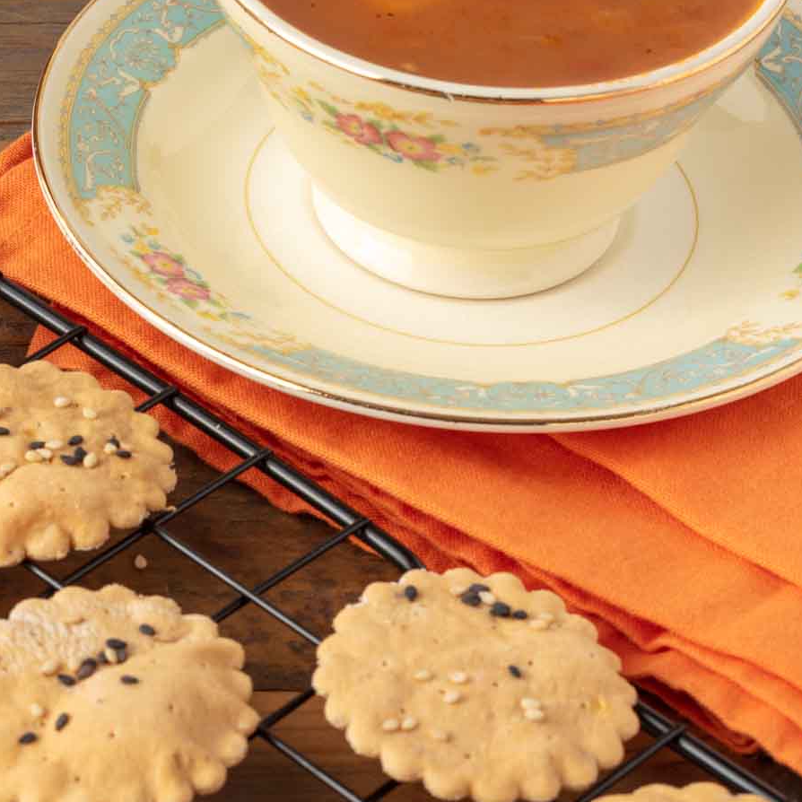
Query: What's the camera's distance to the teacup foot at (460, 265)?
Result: 62.4cm
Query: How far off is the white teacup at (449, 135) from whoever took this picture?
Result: 58.4cm
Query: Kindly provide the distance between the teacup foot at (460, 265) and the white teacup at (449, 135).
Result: 4.4cm
